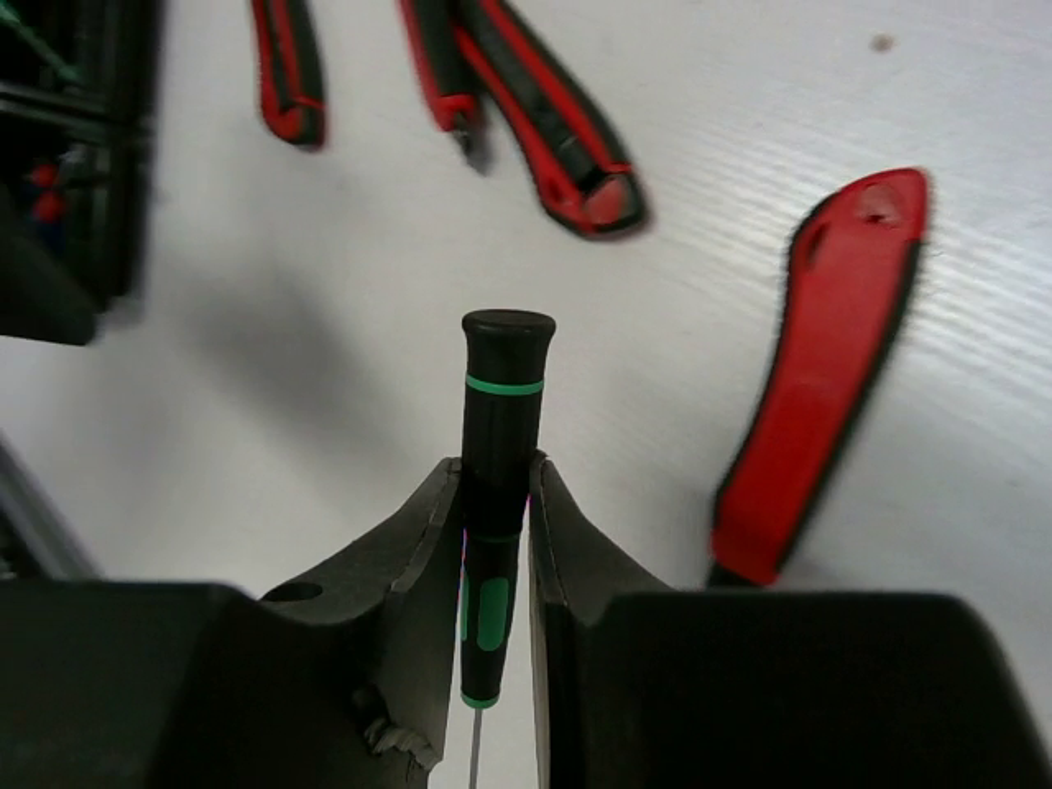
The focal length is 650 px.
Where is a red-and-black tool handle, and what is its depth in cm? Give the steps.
Position in the image: (290, 61)
Edges: (260, 76), (321, 71)
Size in pixels = √((321 - 260)² + (76 - 71)²) = 61 px
Physical size ≈ 3.4 cm
Depth = focal length · physical size / size in pixels = 650 · 3.4 / 61 = 36.2 cm
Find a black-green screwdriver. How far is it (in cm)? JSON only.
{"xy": [510, 341], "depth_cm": 12.4}
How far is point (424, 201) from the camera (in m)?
0.312
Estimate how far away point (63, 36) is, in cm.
45.2
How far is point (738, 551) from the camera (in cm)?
22.6
